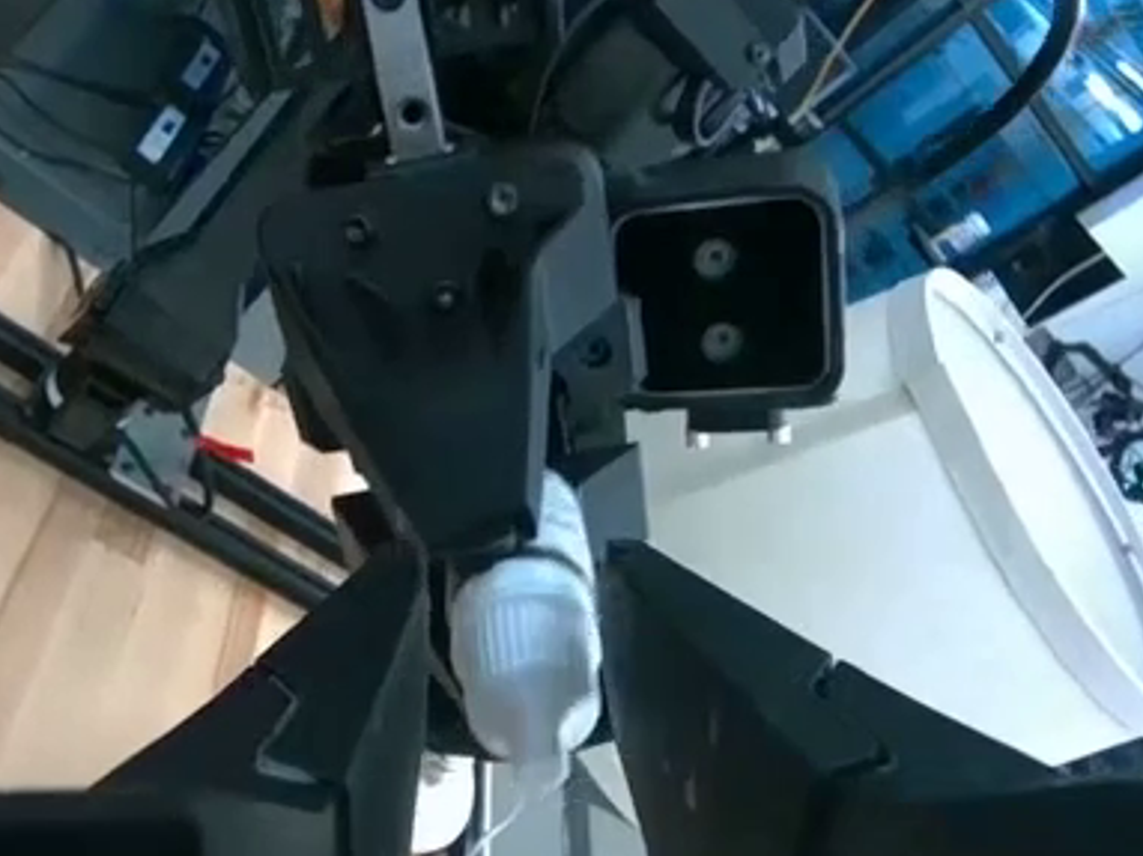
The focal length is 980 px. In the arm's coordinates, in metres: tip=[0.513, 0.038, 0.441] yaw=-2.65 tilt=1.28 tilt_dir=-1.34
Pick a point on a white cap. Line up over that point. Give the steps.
White cap: at (526, 645)
Going straight down, the gripper lands at: (519, 603)
Gap right in the picture ≈ 0.003 m
Gap up in the picture ≈ -0.004 m
Picture right, in the arm's axes = (cos(yaw), sin(yaw)) = (cos(-2.65), sin(-2.65)) = (-0.882, -0.472)
Picture up, in the arm's axes = (-sin(yaw), cos(yaw)) = (0.472, -0.882)
Move = gap right · picture right + gap up · picture up = 0.003 · (-0.882, -0.472) + (-0.004) · (0.472, -0.882) = (-0.005, 0.002) m
Goal = tip + move = (0.513, 0.038) + (-0.005, 0.002) = (0.508, 0.040) m
Length of the move = √((-0.005)² + 0.002²) = 0.005 m
Lined up before moving (within 0.02 m)? 0.005 < 0.02, so yes
